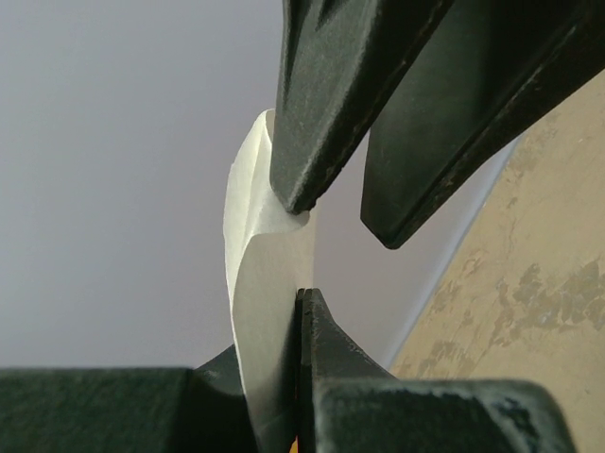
Need the closer of the surface at (574, 343) and the surface at (18, 297) to the camera.
a: the surface at (18, 297) b: the surface at (574, 343)

b

Estimate the distance that separates the surface at (74, 131) and the surface at (396, 263).
a: 283 millimeters b: 553 millimeters

b

how far is the surface at (279, 177) from the surface at (18, 297) in real life
a: 673 millimeters b: 1153 millimeters c: 393 millimeters d: 229 millimeters

a

which one closer to camera, the surface at (279, 177) or the surface at (396, 263)?
a: the surface at (279, 177) b: the surface at (396, 263)

a

Say the depth of the surface at (597, 185).
a: 914 millimeters b: 527 millimeters

b

